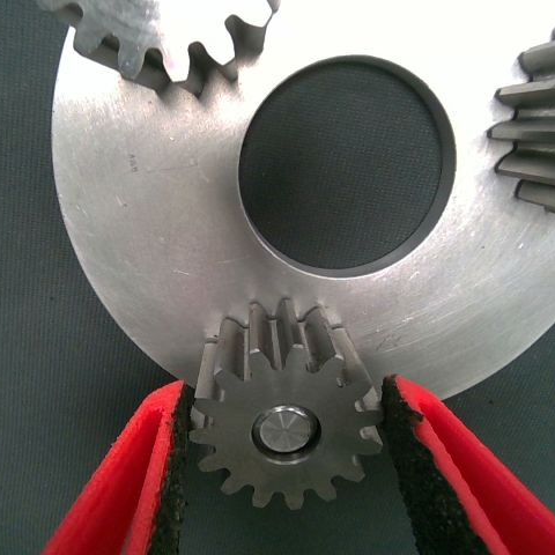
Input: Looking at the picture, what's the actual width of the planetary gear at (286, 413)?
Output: Somewhere near 0.037 m.
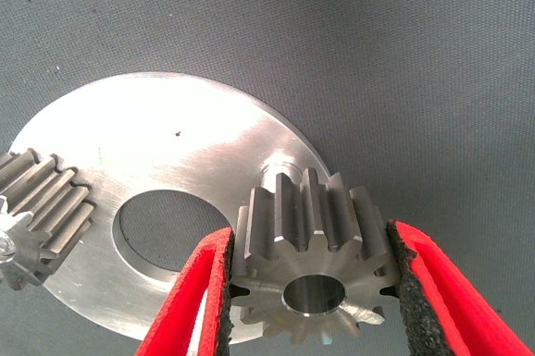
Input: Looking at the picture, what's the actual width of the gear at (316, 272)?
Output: Somewhere near 0.038 m.
